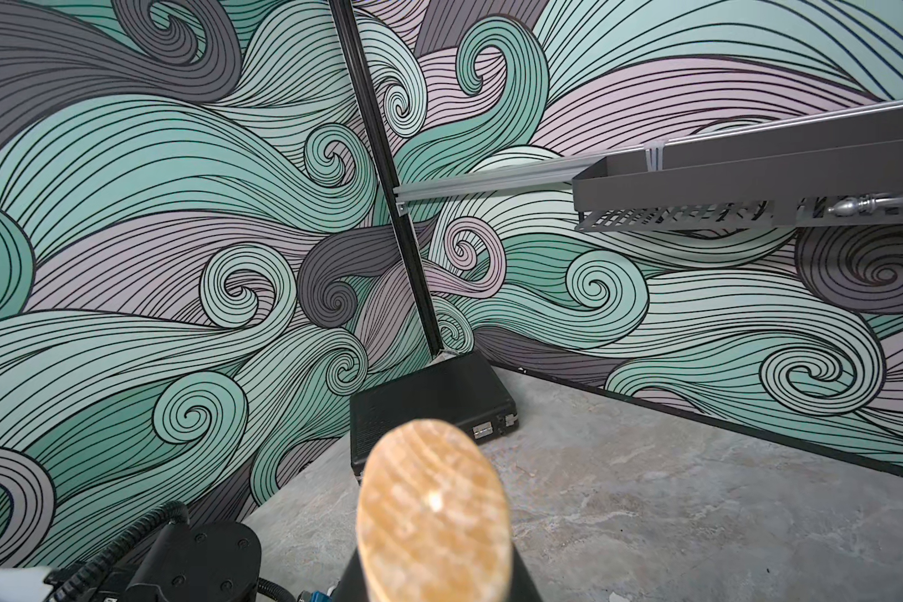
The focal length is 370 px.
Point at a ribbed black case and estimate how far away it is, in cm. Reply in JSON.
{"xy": [455, 391], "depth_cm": 72.6}
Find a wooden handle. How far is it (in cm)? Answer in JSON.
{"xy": [433, 506], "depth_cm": 6.9}
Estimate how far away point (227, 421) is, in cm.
68.7
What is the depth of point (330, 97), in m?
0.749
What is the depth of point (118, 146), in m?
0.536
